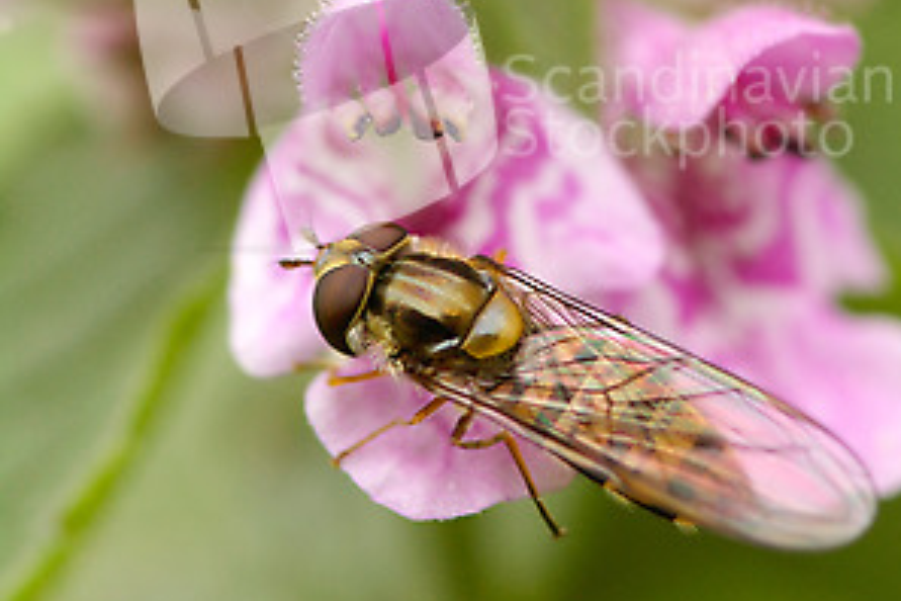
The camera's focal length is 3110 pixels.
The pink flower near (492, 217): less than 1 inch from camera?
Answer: No
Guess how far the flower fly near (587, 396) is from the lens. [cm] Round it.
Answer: It's about 5 centimeters away.
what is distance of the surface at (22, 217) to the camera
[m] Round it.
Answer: It's 0.07 meters away.
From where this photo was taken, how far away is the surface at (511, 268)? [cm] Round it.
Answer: It's about 5 centimeters away.
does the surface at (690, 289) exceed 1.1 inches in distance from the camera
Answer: Yes
